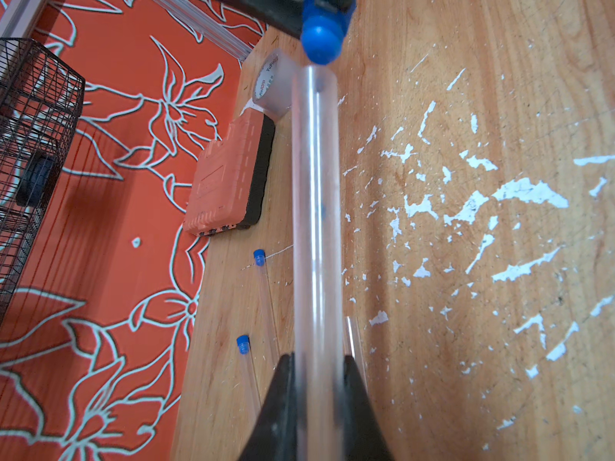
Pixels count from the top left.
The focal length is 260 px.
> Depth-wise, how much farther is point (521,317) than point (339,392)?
approximately 2.8 in
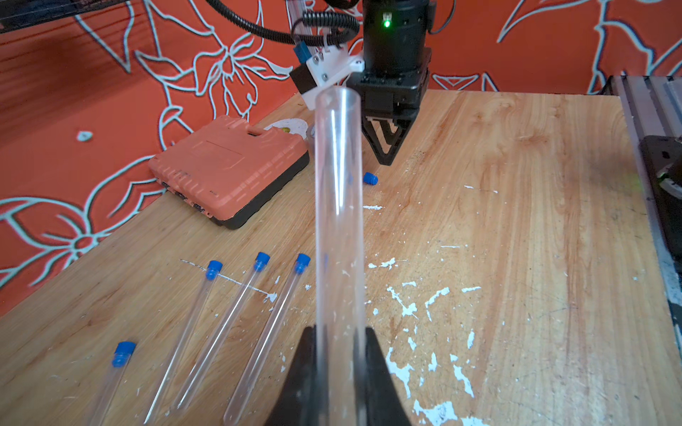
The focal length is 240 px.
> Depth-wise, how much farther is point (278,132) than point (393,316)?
approximately 8.0 in
